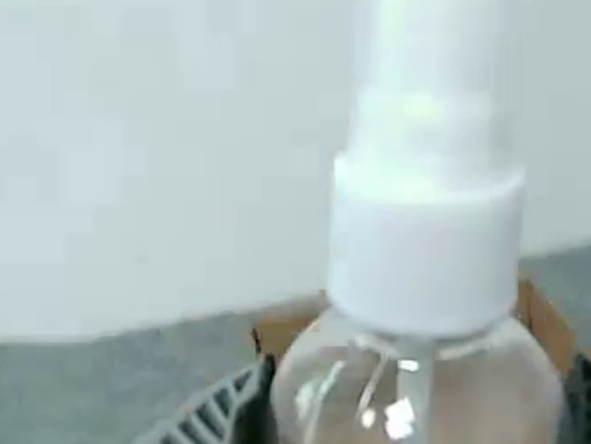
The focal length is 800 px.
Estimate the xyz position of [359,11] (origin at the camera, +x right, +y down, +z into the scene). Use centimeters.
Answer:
(4.3, -14.0, 53.6)

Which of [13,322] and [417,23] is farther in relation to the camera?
[13,322]

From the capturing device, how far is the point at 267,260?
0.59 m

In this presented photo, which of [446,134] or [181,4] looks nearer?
[446,134]

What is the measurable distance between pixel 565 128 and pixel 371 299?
1.762ft

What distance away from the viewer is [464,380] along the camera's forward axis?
0.10 m

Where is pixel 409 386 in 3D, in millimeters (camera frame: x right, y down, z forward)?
(14, 21, 100)

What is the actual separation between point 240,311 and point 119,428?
15.0cm

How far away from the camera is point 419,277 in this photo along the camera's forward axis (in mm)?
99

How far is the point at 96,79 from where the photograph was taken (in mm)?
530

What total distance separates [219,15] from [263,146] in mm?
94

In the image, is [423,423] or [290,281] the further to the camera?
[290,281]

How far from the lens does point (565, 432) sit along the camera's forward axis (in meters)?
0.10

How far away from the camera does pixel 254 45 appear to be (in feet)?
1.76

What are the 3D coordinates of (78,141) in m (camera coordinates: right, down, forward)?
(-0.141, -0.053, 0.544)

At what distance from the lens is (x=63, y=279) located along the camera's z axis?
0.57 meters

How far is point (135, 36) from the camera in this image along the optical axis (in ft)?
1.71

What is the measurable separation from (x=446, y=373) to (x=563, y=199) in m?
0.55

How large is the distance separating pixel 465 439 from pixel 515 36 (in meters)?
0.50

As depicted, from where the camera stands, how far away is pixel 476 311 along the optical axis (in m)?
0.10

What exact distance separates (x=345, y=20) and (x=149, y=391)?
270 millimetres
